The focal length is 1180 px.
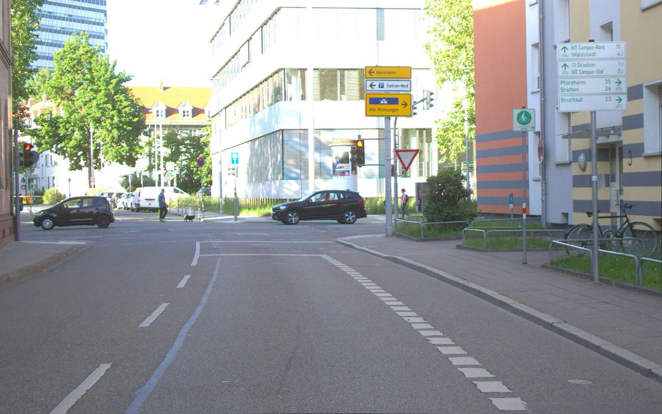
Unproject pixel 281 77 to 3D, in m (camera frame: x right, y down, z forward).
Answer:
(-3.14, -8.24, 77.95)

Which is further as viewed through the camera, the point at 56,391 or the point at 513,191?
the point at 513,191

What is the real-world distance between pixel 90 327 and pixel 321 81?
56.2m

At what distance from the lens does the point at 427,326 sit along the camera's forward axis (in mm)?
13249

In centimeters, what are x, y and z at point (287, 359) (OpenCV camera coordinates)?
(-37, 138, 1047)

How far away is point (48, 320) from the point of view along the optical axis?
1486cm

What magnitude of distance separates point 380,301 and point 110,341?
507cm

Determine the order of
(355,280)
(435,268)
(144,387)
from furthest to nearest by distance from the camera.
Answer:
(435,268) → (355,280) → (144,387)

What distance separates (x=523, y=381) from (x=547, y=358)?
1.51m

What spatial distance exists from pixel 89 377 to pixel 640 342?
5171mm

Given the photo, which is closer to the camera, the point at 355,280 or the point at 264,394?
the point at 264,394

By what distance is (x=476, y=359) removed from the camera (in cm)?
1055

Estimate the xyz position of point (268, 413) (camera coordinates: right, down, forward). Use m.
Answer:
(-0.41, 1.42, 8.04)

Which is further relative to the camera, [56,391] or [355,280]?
[355,280]

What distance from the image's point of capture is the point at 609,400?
8.52m

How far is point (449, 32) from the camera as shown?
65892 millimetres

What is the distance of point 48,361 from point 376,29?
6438cm

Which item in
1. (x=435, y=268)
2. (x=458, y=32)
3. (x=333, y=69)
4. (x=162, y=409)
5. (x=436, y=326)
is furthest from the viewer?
(x=333, y=69)

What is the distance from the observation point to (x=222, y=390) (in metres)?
8.89

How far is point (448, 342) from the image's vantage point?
1171 centimetres

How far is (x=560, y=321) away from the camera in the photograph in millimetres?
13295

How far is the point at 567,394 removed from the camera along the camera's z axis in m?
8.70

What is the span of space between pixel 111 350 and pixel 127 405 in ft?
10.3
